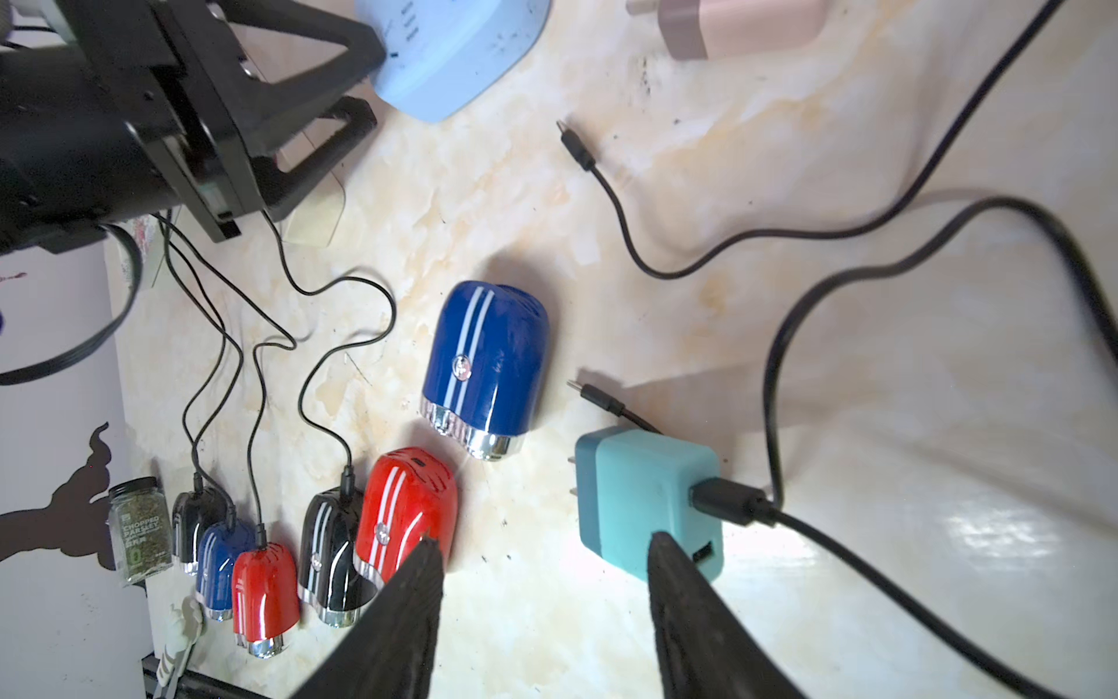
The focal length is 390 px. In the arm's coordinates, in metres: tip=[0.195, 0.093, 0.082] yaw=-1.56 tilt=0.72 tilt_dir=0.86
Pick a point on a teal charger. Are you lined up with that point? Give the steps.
Teal charger: pixel (647, 495)
Where the gripper would land if it went straight down: (623, 493)
Error right in the picture ≈ 0.008 m
Error up in the picture ≈ 0.001 m
Picture right, in the arm's axes = (cos(yaw), sin(yaw)) = (cos(-1.56), sin(-1.56)) = (0.011, -1.000)
Picture up, in the arm's axes = (-sin(yaw), cos(yaw)) = (1.000, 0.011)
Move = error right * picture right + error up * picture up = 0.008 * (0.011, -1.000) + 0.001 * (1.000, 0.011) = (0.001, -0.008) m
New position = tip + move = (0.195, 0.093) + (0.001, -0.008) = (0.196, 0.085) m
Distance to move = sqrt(0.001^2 + (-0.008)^2) = 0.008 m
Lined up (within 0.02 m)? 0.008 < 0.02, so yes
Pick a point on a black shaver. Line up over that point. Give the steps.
Black shaver: pixel (329, 545)
Where the gripper would land if it went straight down: (623, 493)
Error right in the picture ≈ -0.185 m
Error up in the picture ≈ -0.068 m
Picture right, in the arm's axes = (cos(yaw), sin(yaw)) = (cos(-1.56), sin(-1.56)) = (0.011, -1.000)
Picture up, in the arm's axes = (-sin(yaw), cos(yaw)) = (1.000, 0.011)
Move = error right * picture right + error up * picture up = -0.185 * (0.011, -1.000) + (-0.068) * (1.000, 0.011) = (-0.070, 0.184) m
New position = tip + move = (0.195, 0.093) + (-0.070, 0.184) = (0.125, 0.277) m
Distance to move = sqrt((-0.070)^2 + 0.184^2) = 0.197 m
Already lined up (within 0.02 m)? 0.197 >= 0.02, so no
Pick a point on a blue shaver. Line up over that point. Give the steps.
Blue shaver: pixel (492, 363)
Where the gripper would land if it went straight down: (623, 493)
Error right in the picture ≈ -0.057 m
Error up in the picture ≈ 0.040 m
Picture right, in the arm's axes = (cos(yaw), sin(yaw)) = (cos(-1.56), sin(-1.56)) = (0.011, -1.000)
Picture up, in the arm's axes = (-sin(yaw), cos(yaw)) = (1.000, 0.011)
Move = error right * picture right + error up * picture up = -0.057 * (0.011, -1.000) + 0.040 * (1.000, 0.011) = (0.039, 0.057) m
New position = tip + move = (0.195, 0.093) + (0.039, 0.057) = (0.234, 0.150) m
Distance to move = sqrt(0.039^2 + 0.057^2) = 0.069 m
Already lined up (within 0.02 m)? 0.069 >= 0.02, so no
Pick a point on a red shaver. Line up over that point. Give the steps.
Red shaver: pixel (405, 508)
Where the gripper would land if it went straight down: (623, 493)
Error right in the picture ≈ -0.115 m
Error up in the picture ≈ -0.032 m
Picture right, in the arm's axes = (cos(yaw), sin(yaw)) = (cos(-1.56), sin(-1.56)) = (0.011, -1.000)
Picture up, in the arm's axes = (-sin(yaw), cos(yaw)) = (1.000, 0.011)
Move = error right * picture right + error up * picture up = -0.115 * (0.011, -1.000) + (-0.032) * (1.000, 0.011) = (-0.033, 0.115) m
New position = tip + move = (0.195, 0.093) + (-0.033, 0.115) = (0.162, 0.208) m
Distance to move = sqrt((-0.033)^2 + 0.115^2) = 0.120 m
Already lined up (within 0.02 m)? 0.120 >= 0.02, so no
